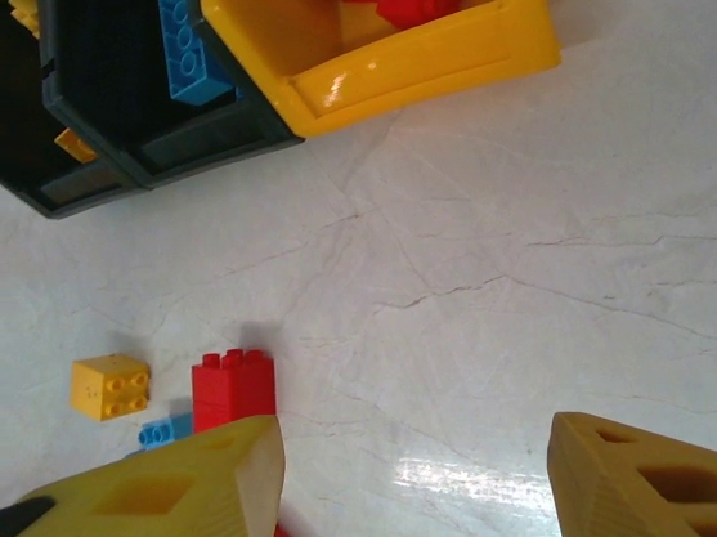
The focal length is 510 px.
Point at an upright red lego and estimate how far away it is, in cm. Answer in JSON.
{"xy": [233, 388], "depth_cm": 26.0}
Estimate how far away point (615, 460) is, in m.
0.07
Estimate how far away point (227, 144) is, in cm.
25.2
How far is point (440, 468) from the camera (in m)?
0.23
